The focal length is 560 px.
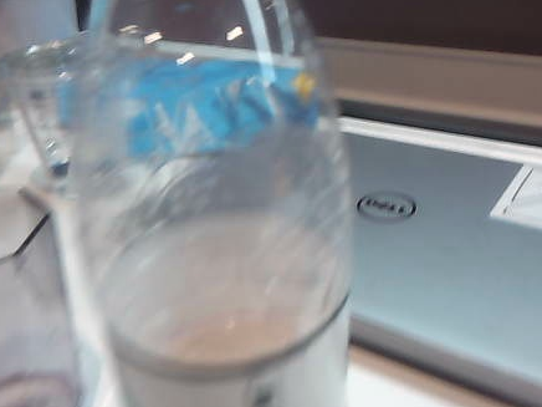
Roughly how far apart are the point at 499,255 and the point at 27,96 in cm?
34.0

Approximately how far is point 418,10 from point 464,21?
0.173ft

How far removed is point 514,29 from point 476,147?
162 mm

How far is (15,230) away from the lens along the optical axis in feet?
1.411

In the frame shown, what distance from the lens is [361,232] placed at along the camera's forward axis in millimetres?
357

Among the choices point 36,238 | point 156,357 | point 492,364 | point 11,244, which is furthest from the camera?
point 11,244

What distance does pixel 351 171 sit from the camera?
1.439 ft

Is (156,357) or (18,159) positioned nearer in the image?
(156,357)

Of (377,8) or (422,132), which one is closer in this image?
(422,132)

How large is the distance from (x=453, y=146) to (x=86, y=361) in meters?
0.362

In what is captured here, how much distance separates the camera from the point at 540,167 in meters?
0.424

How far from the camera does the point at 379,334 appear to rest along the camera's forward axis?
0.280 meters

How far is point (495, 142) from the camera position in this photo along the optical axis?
51.7cm

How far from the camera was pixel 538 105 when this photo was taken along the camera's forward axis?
573 mm

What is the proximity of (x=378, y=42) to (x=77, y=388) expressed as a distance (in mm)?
523

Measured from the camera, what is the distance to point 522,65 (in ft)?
1.867

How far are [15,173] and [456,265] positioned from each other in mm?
398

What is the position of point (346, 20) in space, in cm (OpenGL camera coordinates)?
(9.0, 21.7, -68.6)

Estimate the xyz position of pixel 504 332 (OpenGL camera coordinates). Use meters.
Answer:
(0.113, -0.063, -0.268)

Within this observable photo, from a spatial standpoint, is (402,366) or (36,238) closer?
(36,238)

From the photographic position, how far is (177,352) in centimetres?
11.7

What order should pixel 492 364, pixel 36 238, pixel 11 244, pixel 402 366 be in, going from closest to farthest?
1. pixel 36 238
2. pixel 492 364
3. pixel 402 366
4. pixel 11 244

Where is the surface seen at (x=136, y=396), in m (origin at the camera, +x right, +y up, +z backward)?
(-0.031, -0.044, -0.128)
